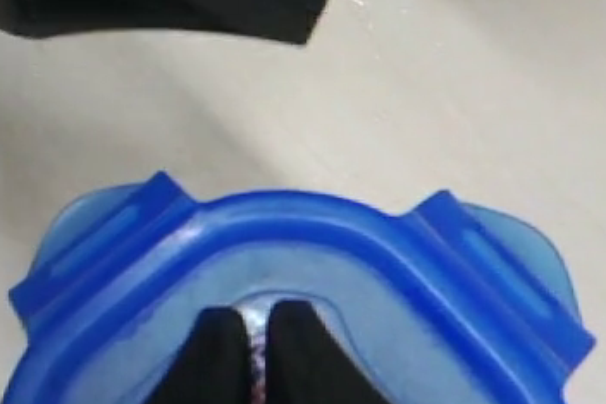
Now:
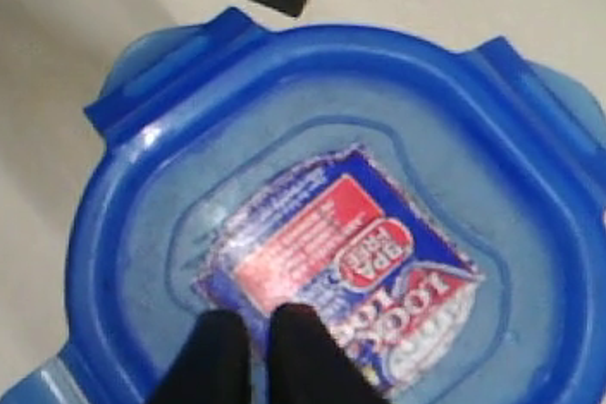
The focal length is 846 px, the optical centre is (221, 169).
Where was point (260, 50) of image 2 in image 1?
[189, 223]
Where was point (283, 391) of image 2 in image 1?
on the gripper
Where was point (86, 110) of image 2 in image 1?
[12, 292]
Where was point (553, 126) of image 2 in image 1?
[502, 289]
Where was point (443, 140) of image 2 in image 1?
[386, 311]
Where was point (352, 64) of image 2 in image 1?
[286, 233]
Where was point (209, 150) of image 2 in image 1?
[139, 335]
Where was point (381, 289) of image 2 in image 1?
out of view
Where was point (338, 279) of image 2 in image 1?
out of view
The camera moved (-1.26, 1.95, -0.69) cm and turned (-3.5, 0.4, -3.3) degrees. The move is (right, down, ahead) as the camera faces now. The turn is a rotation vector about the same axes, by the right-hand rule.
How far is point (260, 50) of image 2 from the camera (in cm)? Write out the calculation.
Match in image 1: (189, 223)
Lens distortion: small
With the camera's turn undone = (189, 223) rotated by (3.5, -0.4, 3.3) degrees = (182, 169)
Parallax in y = 169 - 50 = 119 px
Pixels from centre = 169 - 169 = 0 px
Depth = (focal length * move down - pixels from centre * move ahead) / parallax = (846 * 1.95 - 0 * (-0.69)) / 119 = (1649.7 - 0) / 119 = 1649.7 / 119 = 13.9 cm
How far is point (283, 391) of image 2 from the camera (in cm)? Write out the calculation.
Match in image 1: it moves with the camera, so can't triangulate
Depth ≈ 9.4 cm
